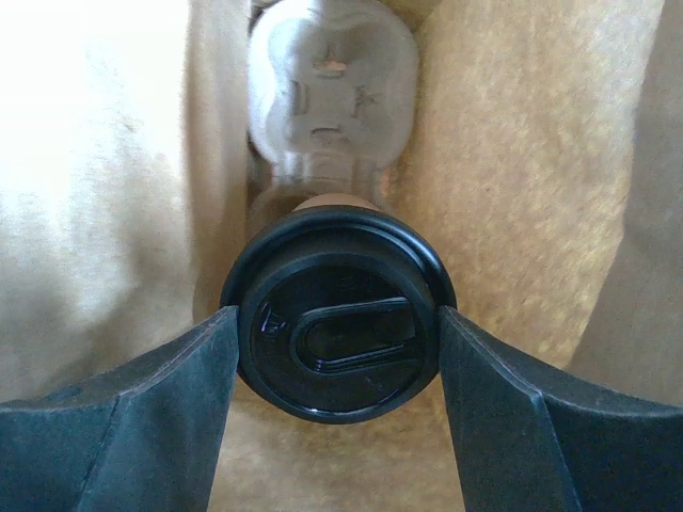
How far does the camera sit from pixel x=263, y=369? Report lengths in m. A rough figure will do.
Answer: 0.08 m
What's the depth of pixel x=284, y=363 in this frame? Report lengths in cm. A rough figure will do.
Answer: 8 cm
